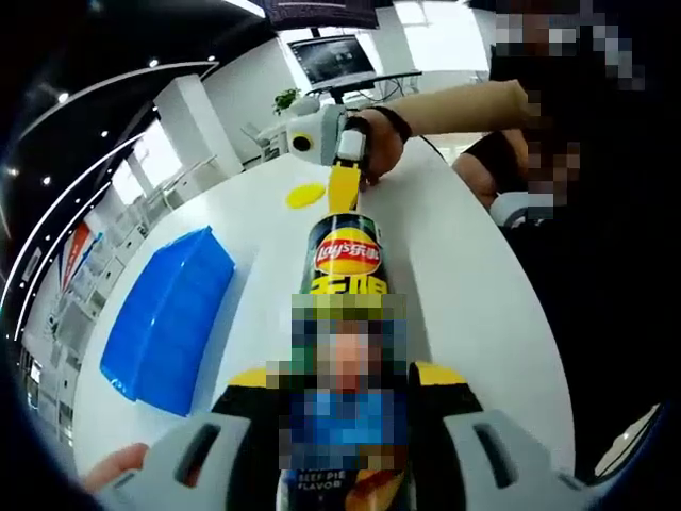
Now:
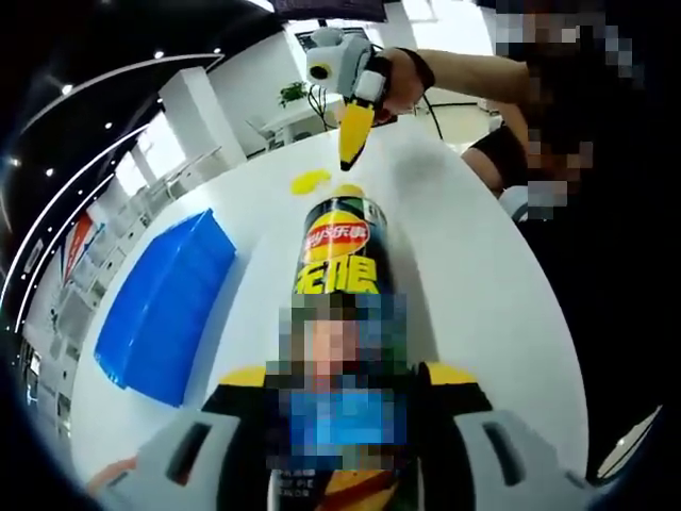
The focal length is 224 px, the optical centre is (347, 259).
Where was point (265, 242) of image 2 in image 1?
[264, 256]
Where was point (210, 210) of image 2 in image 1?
[209, 227]
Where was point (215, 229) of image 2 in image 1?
[214, 245]
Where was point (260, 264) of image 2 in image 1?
[260, 278]
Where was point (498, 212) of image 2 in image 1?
[489, 222]
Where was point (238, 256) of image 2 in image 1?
[237, 270]
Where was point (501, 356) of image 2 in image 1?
[490, 363]
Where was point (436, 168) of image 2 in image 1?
[429, 179]
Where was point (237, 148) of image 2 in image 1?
[233, 156]
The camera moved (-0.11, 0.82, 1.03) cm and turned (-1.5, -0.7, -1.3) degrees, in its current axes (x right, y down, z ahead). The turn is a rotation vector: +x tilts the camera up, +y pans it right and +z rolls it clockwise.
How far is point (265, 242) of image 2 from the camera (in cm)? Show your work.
Match in image 1: (264, 256)
Lens distortion: small
Corrected for the turn = (264, 256) rotated by (1.5, 0.7, 1.3) degrees = (267, 248)
Parallax in y = 248 - 242 = 6 px, too small to triangulate
Depth ≈ 27.6 cm
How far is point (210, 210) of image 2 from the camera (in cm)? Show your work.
Match in image 1: (209, 227)
Lens distortion: too large to triangulate
Depth ≈ 23.5 cm
